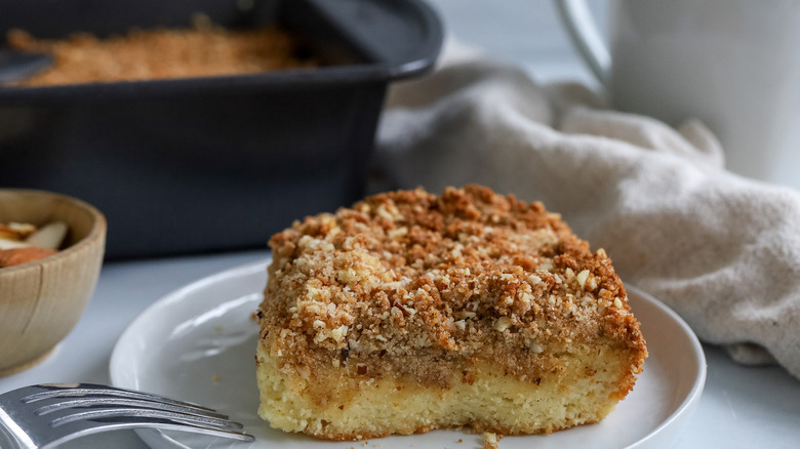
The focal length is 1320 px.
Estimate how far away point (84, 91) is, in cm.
37.1
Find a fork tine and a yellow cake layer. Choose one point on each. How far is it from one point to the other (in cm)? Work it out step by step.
Fork tine: pixel (123, 403), depth ≈ 30.5 cm
Yellow cake layer: pixel (436, 404), depth ≈ 31.9 cm
Offset in the image plane ≈ 7.3 cm
Depth offset = 31.9 - 30.5 = 1.4 cm
Distance = sqrt(offset in the image plane^2 + depth offset^2) = sqrt(7.3^2 + 1.4^2) = 7.4 cm
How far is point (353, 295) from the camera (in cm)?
31.9
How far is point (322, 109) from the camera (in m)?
0.399
